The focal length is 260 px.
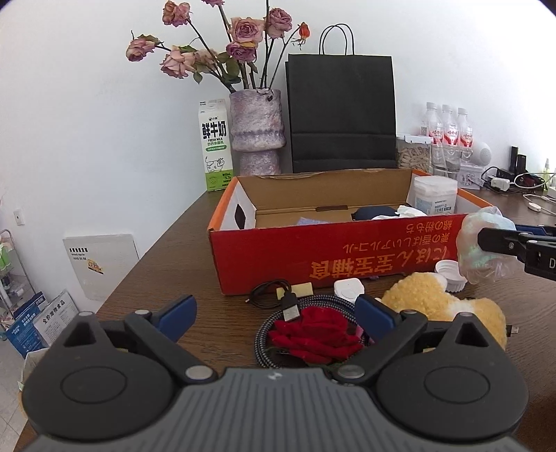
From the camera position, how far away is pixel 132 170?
73.2 centimetres

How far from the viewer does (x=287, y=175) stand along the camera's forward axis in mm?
427

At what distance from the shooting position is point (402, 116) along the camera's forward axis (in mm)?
624

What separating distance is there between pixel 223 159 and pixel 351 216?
37.3cm

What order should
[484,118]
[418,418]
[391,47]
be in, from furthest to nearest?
[484,118] > [391,47] > [418,418]

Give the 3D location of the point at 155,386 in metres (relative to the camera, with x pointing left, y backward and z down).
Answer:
(0.029, -0.049, 0.037)

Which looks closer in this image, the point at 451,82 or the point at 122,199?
the point at 451,82

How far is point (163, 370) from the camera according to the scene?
2.22 inches

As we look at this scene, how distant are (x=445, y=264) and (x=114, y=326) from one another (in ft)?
0.941

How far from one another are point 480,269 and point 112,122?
37.20 inches

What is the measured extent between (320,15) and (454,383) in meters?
0.795

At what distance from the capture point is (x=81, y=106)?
2.089 ft

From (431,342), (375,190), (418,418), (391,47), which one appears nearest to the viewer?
(418,418)

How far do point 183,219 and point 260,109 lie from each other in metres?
0.294

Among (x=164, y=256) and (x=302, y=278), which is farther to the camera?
(x=164, y=256)

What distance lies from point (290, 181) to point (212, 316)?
0.274m

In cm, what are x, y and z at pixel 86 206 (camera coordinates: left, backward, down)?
(71.8, -79.2, -10.1)

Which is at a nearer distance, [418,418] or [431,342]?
[418,418]

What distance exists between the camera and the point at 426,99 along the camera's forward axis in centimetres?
59.3

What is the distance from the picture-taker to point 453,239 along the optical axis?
0.231m

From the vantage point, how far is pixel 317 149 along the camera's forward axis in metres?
0.577

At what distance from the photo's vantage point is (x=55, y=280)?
0.968 m

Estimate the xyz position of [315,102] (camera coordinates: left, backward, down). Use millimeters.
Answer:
(-90, -538, -299)
